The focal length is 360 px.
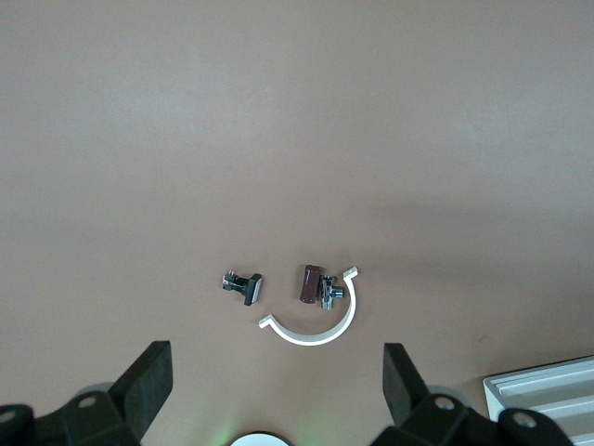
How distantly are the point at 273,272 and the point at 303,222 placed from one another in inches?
4.10

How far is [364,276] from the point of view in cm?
63.1

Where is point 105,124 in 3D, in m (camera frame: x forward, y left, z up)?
(0.587, 0.320, 0.169)

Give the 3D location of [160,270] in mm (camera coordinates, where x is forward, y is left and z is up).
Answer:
(639, 249, -78)

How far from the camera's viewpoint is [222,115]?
58.0 centimetres

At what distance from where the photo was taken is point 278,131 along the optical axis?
22.94 inches

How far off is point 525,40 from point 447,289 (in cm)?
41.3

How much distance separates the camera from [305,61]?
55.9 cm

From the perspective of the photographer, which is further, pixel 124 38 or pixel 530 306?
pixel 530 306

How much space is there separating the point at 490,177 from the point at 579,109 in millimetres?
166

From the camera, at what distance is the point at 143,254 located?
633 millimetres

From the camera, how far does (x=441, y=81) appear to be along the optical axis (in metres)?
0.560

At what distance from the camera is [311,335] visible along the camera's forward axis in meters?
0.656

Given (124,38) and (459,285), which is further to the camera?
(459,285)

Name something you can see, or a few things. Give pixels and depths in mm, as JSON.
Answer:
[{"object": "white clip", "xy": [318, 340], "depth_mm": 642}]

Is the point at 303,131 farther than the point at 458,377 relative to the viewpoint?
No

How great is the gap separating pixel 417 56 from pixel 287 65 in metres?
0.202

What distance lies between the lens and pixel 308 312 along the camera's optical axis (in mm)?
648
